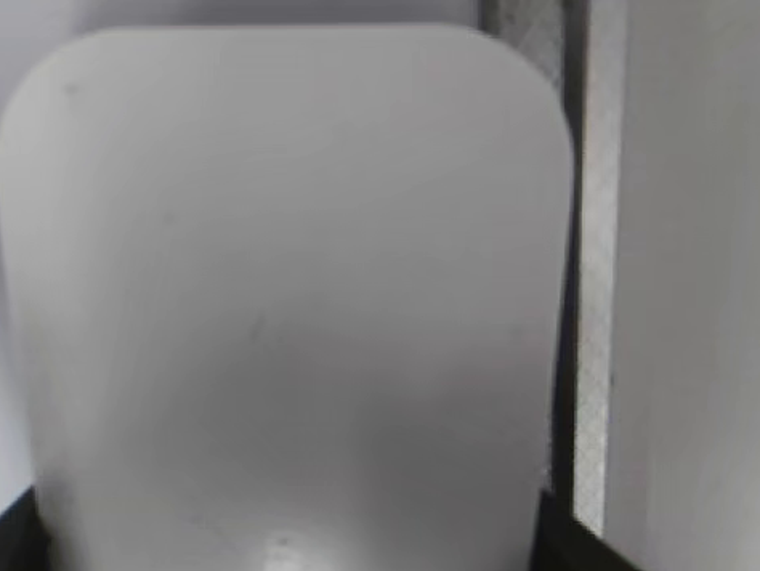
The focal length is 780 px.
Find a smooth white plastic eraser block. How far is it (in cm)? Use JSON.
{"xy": [284, 385], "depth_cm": 9.0}
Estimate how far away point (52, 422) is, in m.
0.09
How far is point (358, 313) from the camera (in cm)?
8.7
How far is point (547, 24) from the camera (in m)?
0.10
